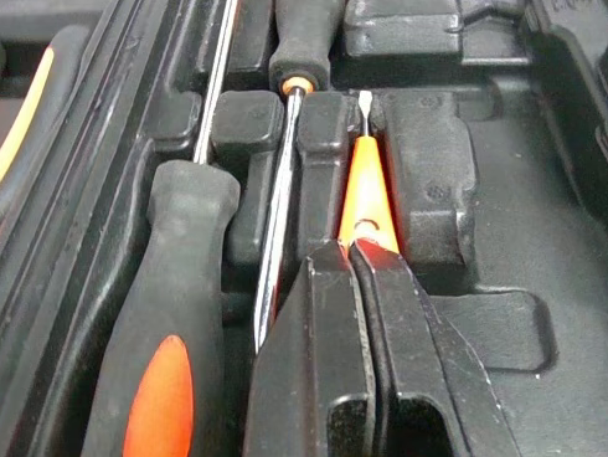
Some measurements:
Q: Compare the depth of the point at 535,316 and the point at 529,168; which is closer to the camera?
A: The point at 535,316
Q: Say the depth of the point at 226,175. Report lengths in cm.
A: Approximately 11.5 centimetres
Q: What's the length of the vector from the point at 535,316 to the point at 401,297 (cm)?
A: Approximately 3.2 centimetres
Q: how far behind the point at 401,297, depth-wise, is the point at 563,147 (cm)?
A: Approximately 2.9 centimetres
